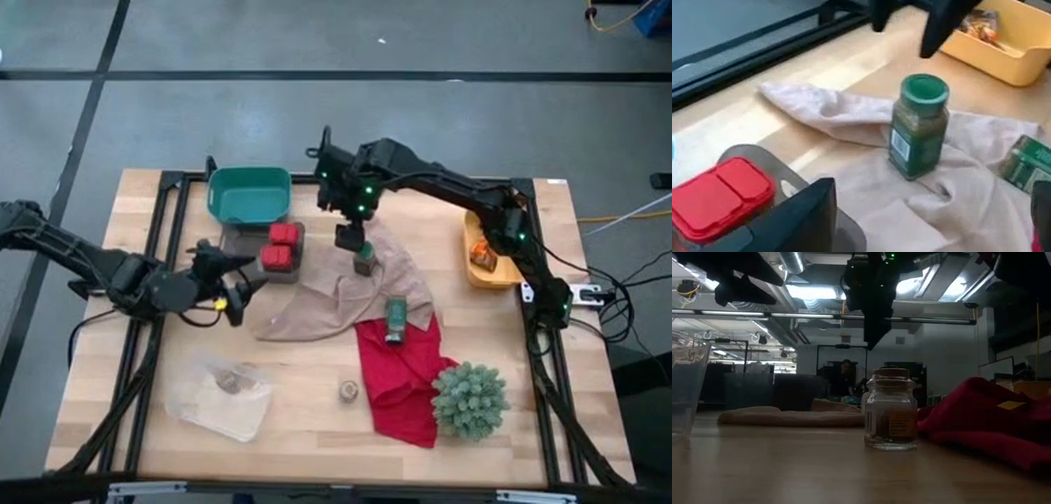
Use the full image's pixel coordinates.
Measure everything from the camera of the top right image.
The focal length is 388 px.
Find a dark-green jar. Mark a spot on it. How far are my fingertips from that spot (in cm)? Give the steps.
Where the fingertips would meet: pixel (925, 196), depth ≈ 11.0 cm
Dark-green jar: pixel (918, 126), depth ≈ 35.7 cm
Forward = object depth - fingertip depth = 35.7 - 11.0 = 24.7 cm
Right of the fingertips ≈ 1.7 cm
Down from the fingertips ≈ -2.2 cm
Distance = √(forward² + right² + down²) = √(24.7² + 1.7² + (-2.2)²) = 24.9 cm
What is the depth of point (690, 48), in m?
2.12
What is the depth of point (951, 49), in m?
0.63
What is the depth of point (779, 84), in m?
0.48
